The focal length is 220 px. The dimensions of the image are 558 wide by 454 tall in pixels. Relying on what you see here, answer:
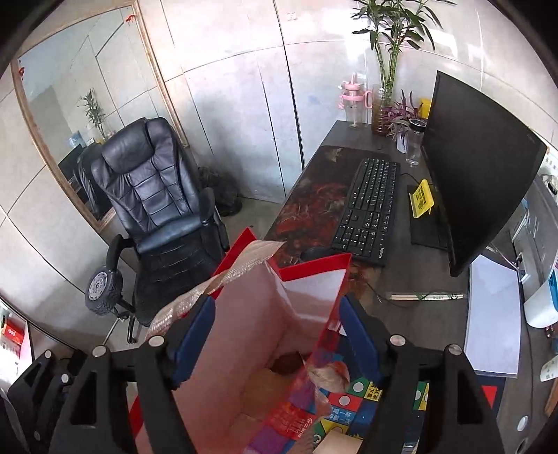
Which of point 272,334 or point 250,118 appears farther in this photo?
point 250,118

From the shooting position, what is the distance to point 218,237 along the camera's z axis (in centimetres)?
103.9

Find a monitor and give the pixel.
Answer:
(477,164)

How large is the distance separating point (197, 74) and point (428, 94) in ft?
4.540

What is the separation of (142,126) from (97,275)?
914 mm

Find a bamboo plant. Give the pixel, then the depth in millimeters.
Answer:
(387, 87), 655 millimeters

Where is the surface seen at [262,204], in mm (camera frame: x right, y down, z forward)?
(-110, -321, 1816)

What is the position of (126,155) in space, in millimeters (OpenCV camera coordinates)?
(-722, -418, 800)

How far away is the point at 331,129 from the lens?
928mm

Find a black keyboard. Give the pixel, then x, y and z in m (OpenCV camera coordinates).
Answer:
[369, 206], at (0.250, -0.095, 0.524)

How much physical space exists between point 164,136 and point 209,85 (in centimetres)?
63.2

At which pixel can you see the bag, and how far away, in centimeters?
(307,279), 16.6 centimeters

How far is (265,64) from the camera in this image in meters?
0.887

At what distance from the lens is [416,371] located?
0.172ft

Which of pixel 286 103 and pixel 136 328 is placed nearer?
pixel 286 103

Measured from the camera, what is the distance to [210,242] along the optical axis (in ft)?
3.380

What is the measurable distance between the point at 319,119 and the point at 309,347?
114.7cm

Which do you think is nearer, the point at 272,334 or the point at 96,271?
the point at 272,334

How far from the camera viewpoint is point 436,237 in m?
0.439

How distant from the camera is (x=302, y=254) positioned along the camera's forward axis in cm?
49.4

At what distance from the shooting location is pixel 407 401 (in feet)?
0.136

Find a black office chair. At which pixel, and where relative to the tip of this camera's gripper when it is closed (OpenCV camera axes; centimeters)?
[157, 195], offset (-62.9, -28.2, 87.1)
